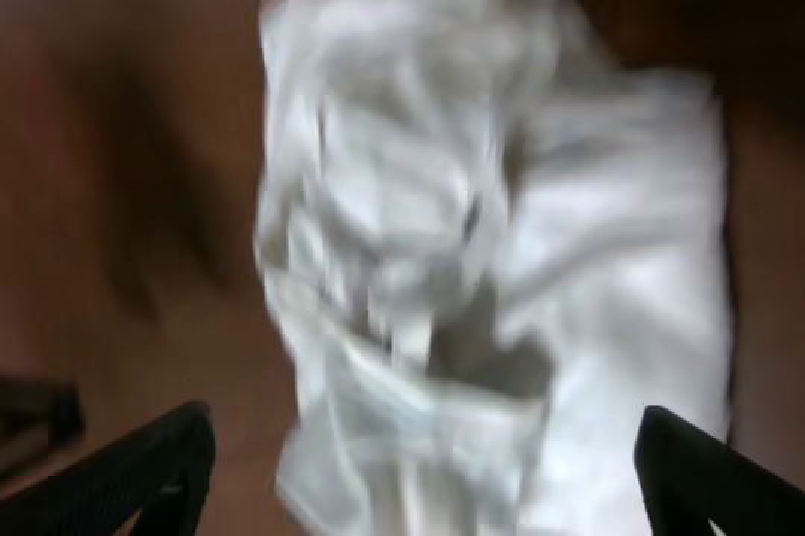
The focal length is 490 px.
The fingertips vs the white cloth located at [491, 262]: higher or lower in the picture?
lower
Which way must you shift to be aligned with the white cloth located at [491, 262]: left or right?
right
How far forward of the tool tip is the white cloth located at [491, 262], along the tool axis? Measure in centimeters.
11.3
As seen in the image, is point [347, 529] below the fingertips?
yes
